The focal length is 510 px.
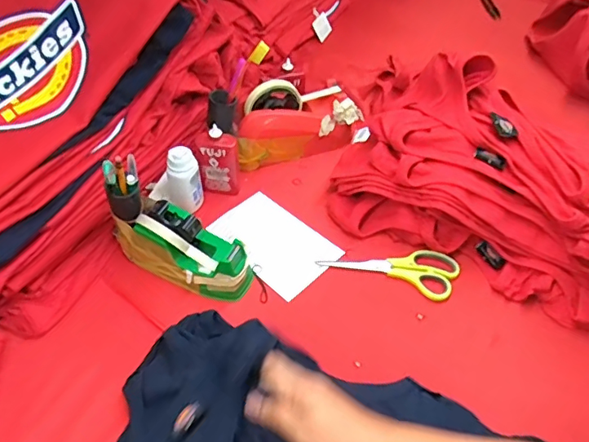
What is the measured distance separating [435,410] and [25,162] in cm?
52.6

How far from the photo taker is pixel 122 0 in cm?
65.6

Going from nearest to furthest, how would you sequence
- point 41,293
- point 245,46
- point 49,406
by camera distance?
point 49,406
point 41,293
point 245,46

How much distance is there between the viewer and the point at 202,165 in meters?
0.719

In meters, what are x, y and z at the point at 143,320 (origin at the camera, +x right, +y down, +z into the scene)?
(-0.185, 0.121, 0.626)

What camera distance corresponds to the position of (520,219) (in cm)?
65.3

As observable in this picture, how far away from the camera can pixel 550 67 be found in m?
0.981

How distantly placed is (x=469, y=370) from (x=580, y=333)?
0.156 m

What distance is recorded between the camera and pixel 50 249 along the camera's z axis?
61.5cm

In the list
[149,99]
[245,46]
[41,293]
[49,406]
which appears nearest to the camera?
[49,406]

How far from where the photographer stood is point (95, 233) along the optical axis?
26.13 inches

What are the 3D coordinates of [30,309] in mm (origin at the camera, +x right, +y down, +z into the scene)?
(-320, 108, 621)

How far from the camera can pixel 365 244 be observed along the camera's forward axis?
71.5 centimetres

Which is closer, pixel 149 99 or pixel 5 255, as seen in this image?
pixel 5 255

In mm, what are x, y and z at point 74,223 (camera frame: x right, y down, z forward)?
(-270, 3, 628)

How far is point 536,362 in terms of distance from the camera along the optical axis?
61.2 cm

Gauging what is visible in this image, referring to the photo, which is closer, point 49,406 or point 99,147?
point 49,406

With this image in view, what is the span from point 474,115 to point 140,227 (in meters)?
0.472

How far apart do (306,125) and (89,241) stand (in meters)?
0.351

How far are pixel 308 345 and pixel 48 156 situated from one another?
1.251ft

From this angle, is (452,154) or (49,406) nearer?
(49,406)

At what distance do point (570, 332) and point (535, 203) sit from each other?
6.50 inches

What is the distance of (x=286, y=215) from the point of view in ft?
2.465
